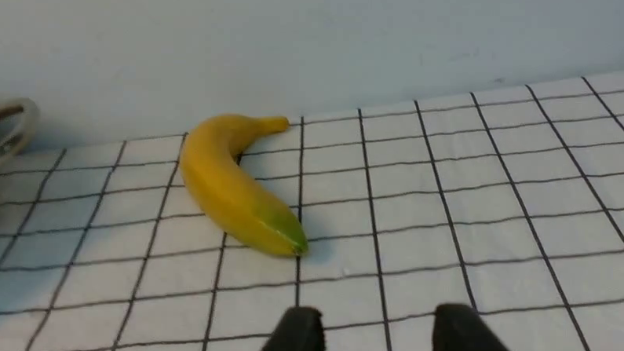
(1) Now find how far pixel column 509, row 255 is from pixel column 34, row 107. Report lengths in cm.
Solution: 31.6
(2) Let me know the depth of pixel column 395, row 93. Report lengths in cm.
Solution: 60.6
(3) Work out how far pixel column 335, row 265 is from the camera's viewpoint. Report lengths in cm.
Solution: 42.6
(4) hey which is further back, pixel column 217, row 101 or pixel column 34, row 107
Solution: pixel column 217, row 101
